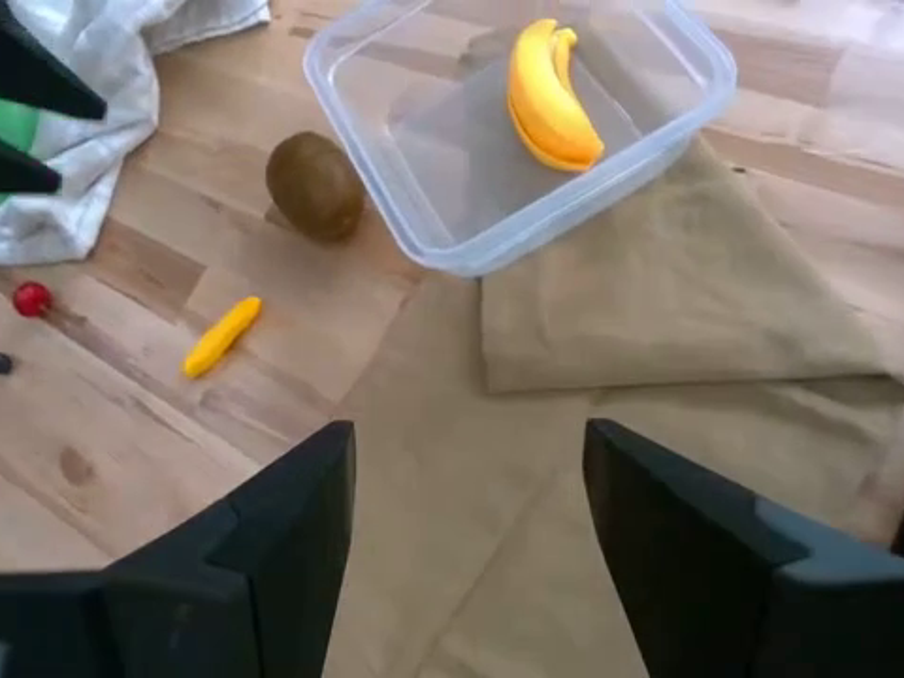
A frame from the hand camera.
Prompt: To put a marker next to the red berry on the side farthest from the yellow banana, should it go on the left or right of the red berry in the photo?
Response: Left.

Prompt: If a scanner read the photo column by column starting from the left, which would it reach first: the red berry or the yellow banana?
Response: The red berry.

